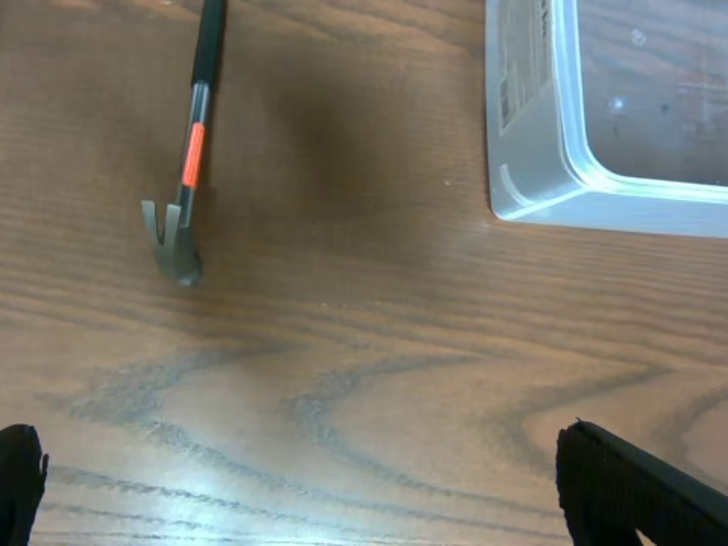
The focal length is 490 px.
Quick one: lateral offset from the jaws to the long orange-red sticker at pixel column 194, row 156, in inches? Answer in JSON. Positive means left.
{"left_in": 2.3}
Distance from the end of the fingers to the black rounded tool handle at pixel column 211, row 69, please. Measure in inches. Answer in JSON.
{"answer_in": 9.1}
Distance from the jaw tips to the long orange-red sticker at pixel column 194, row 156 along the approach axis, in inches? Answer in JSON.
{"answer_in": 6.9}
